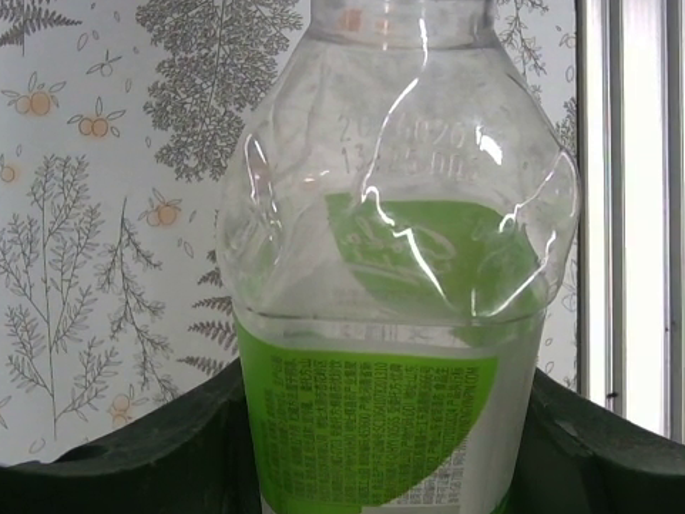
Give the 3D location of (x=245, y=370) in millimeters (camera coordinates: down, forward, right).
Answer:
(19, 93, -16)

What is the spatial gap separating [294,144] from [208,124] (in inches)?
9.42

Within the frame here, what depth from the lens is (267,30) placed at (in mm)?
304

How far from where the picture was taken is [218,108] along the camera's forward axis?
1.005 feet

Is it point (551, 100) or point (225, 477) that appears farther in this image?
point (551, 100)

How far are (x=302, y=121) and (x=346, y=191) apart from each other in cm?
1.3

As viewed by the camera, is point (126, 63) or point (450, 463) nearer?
point (450, 463)

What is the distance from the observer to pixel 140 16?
12.35 inches

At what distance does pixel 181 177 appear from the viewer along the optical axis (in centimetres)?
30.8

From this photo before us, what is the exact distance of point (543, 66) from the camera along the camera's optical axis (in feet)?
0.934

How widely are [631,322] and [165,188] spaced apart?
25.6 centimetres

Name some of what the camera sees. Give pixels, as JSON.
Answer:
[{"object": "clear bottle", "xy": [386, 362]}]

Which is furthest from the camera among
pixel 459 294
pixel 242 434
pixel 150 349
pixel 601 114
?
pixel 150 349

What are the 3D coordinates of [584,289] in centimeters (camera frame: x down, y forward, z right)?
(1.7, 27.9, 12.5)

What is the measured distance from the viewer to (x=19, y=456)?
0.315 m

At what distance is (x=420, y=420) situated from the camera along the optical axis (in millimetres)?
83

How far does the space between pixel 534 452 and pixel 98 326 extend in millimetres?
276

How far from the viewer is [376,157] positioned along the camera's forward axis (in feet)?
0.254
